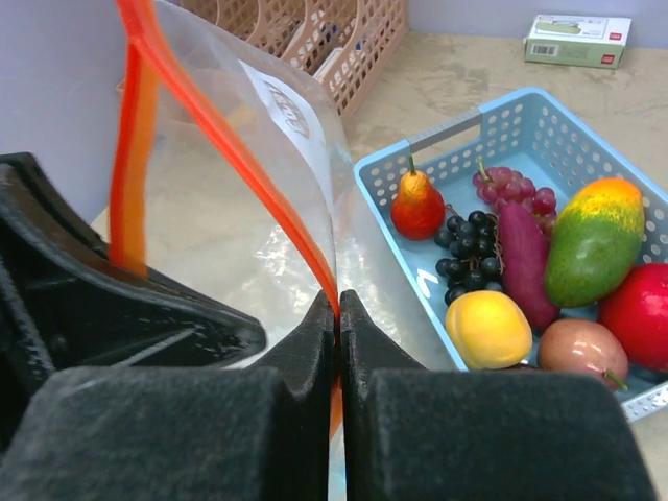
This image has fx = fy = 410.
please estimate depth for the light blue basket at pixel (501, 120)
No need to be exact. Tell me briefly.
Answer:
Looks like 42 cm.
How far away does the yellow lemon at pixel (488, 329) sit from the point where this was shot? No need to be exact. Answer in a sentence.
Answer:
Its depth is about 30 cm.
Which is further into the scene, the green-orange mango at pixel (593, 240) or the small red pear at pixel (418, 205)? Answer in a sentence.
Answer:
It's the small red pear.
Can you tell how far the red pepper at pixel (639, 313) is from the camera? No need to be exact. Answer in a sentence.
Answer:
It's 29 cm away.
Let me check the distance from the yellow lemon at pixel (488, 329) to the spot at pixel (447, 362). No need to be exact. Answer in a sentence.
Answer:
My estimate is 7 cm.
